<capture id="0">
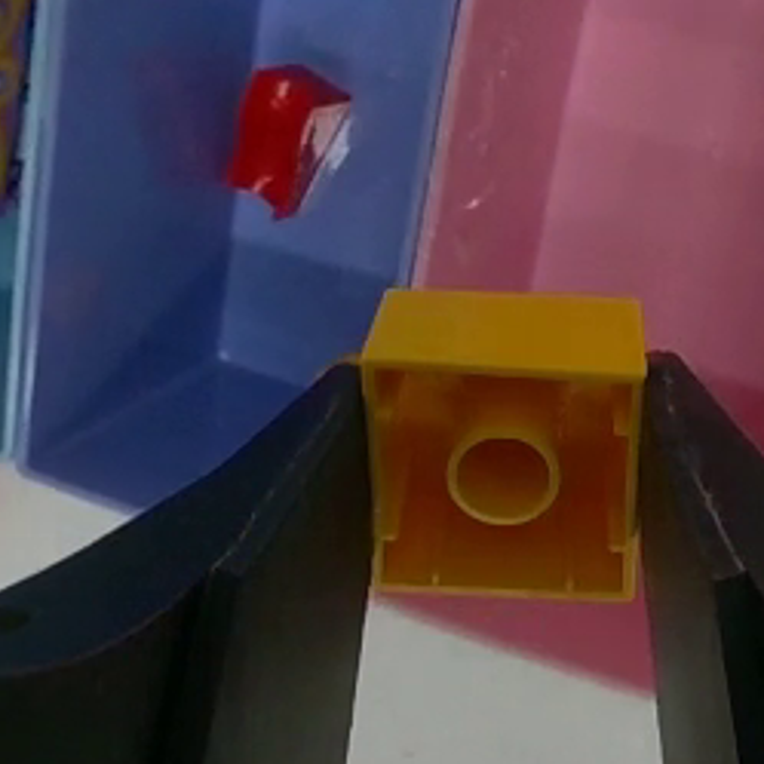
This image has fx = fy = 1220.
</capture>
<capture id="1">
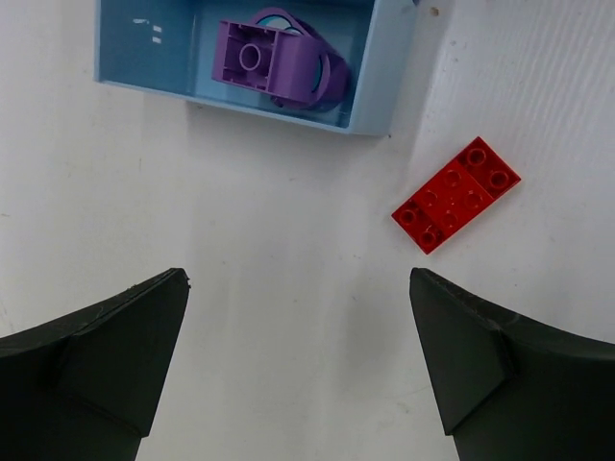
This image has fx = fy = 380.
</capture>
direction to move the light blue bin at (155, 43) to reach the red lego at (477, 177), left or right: right
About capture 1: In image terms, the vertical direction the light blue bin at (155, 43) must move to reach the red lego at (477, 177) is down.
